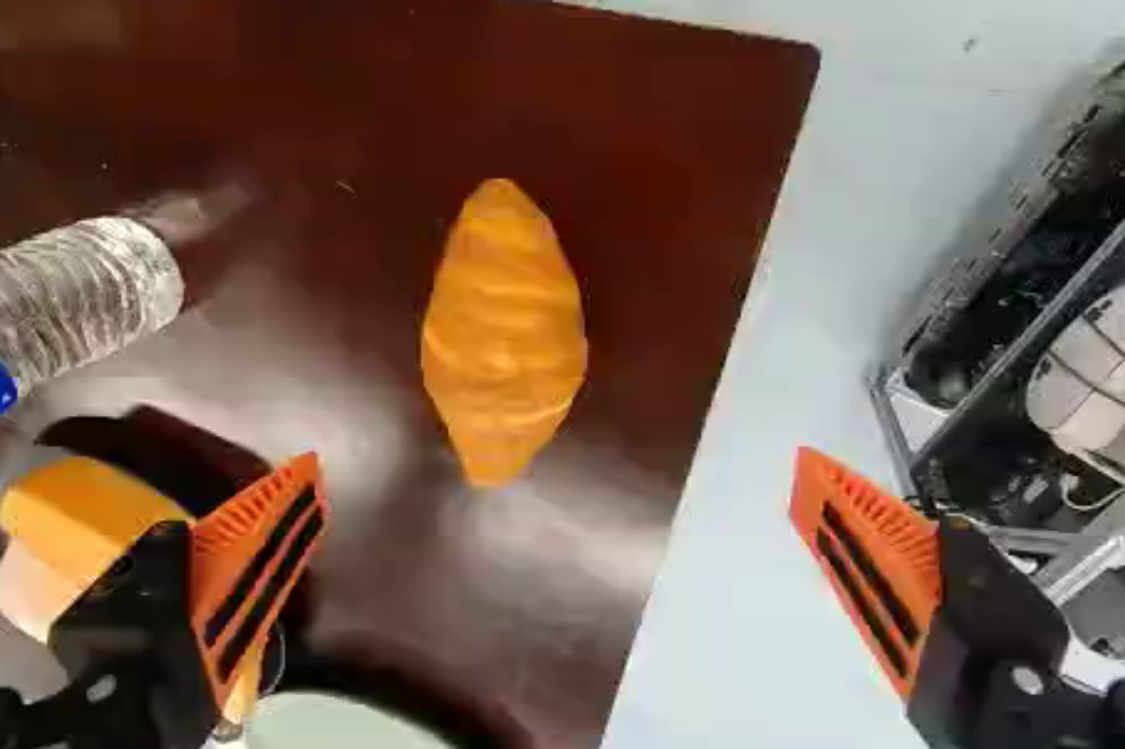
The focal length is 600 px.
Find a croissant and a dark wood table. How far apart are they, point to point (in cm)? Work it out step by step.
Croissant: pixel (501, 333), depth ≈ 22.8 cm
Dark wood table: pixel (682, 147), depth ≈ 22.0 cm
Difference across the image ≈ 9.7 cm
Depth difference = 22.8 - 22.0 = 0.8 cm
Total distance = √(difference across the image² + depth difference²) = √(9.7² + 0.8²) = 9.7 cm
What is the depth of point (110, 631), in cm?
10.5
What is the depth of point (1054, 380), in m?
0.569
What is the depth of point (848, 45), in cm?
82.8
